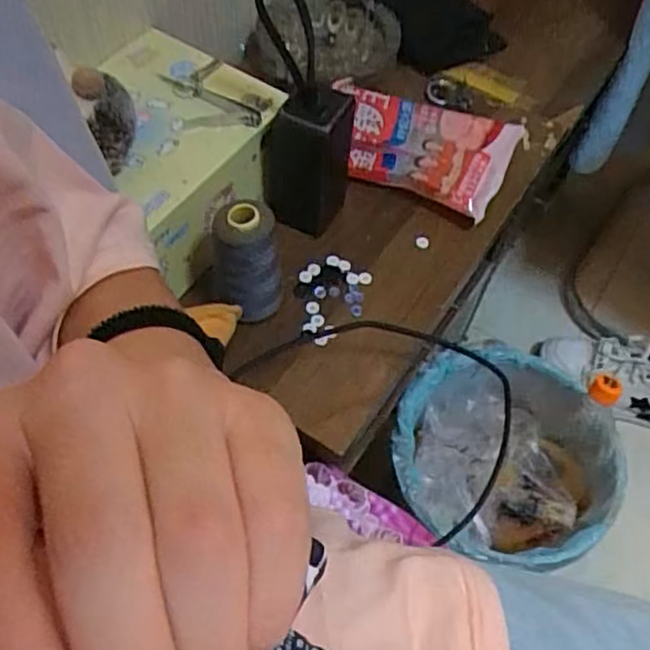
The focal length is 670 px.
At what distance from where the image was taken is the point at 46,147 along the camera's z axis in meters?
0.354

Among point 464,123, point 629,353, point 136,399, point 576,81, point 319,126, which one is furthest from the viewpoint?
point 629,353

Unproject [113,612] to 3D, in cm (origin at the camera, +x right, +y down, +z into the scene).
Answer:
(-3.7, 5.0, 11.5)

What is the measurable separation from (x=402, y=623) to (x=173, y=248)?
31.1 centimetres

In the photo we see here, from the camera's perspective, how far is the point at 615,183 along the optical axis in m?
1.233

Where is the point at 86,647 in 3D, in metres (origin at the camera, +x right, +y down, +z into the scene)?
(-0.041, 0.056, 0.115)

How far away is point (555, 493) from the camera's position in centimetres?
74.5

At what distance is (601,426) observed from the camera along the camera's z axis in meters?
0.730

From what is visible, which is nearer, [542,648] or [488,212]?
[542,648]

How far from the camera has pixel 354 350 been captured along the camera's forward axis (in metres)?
0.565

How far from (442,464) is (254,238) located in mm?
427

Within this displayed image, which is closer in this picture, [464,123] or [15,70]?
[15,70]

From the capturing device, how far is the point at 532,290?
1.132 m

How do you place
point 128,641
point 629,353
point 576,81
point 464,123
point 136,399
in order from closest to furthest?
point 128,641, point 136,399, point 464,123, point 576,81, point 629,353

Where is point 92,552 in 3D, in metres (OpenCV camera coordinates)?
(-0.041, 0.041, 0.119)

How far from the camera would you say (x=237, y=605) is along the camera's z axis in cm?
12.6

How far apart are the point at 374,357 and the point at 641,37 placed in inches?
20.64

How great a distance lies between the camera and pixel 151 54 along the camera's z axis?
1.861 ft

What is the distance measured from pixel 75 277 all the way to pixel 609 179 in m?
1.144

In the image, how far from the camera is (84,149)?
38.0 centimetres

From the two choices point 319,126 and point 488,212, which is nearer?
point 319,126

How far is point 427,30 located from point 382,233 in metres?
0.295
